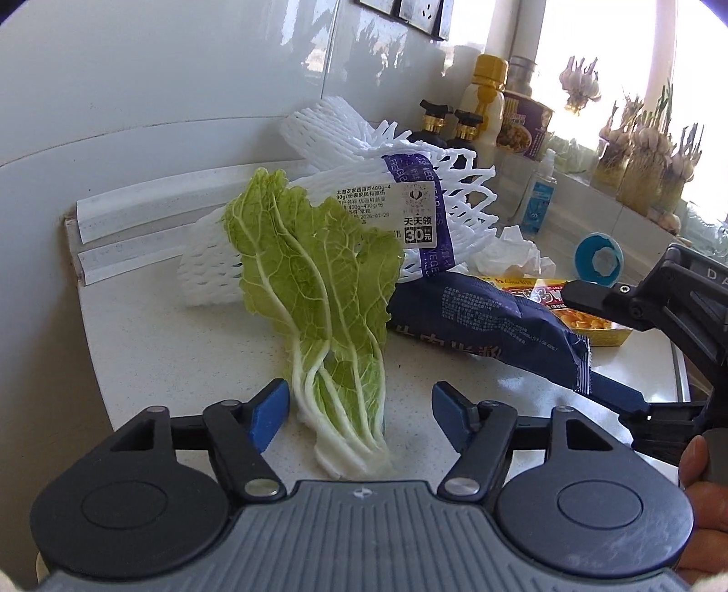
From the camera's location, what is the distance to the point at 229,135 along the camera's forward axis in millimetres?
246

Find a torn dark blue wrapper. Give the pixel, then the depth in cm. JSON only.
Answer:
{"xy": [478, 319], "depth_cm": 17.7}

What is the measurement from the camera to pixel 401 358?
7.41 inches

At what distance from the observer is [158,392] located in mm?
130

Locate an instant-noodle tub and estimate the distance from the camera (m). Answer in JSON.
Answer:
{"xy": [523, 128], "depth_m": 0.456}

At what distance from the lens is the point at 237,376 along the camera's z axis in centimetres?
15.0

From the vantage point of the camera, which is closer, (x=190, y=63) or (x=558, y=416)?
(x=558, y=416)

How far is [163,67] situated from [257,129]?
11.1cm

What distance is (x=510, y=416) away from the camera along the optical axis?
86 millimetres

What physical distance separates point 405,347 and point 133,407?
0.152m

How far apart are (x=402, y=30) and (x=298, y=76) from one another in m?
0.166

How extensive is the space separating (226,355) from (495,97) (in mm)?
477

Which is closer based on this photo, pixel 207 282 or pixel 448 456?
pixel 448 456

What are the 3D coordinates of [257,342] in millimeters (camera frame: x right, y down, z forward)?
(-59, 20, 173)

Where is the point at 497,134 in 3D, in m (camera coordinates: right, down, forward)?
(0.194, -0.254, 0.423)

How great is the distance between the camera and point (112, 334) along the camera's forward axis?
0.152 meters

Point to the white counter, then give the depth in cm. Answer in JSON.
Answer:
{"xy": [150, 346], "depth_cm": 15.2}

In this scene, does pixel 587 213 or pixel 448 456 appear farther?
pixel 587 213

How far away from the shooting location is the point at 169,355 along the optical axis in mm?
150

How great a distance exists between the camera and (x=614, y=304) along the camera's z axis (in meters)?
0.135

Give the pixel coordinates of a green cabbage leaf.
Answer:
(314, 283)
